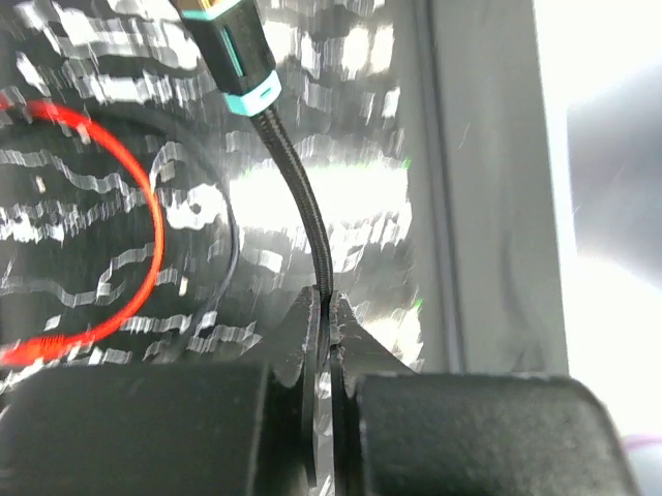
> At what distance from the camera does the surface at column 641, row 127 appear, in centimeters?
44.2 centimeters.
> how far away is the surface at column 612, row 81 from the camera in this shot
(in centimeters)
43.3 centimeters.
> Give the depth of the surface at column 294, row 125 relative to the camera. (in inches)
13.6 inches.
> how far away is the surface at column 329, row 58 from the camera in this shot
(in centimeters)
35.6 centimeters.
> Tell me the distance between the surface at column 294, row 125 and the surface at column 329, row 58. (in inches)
2.8 inches.
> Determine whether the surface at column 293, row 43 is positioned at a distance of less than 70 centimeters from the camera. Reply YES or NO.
YES.
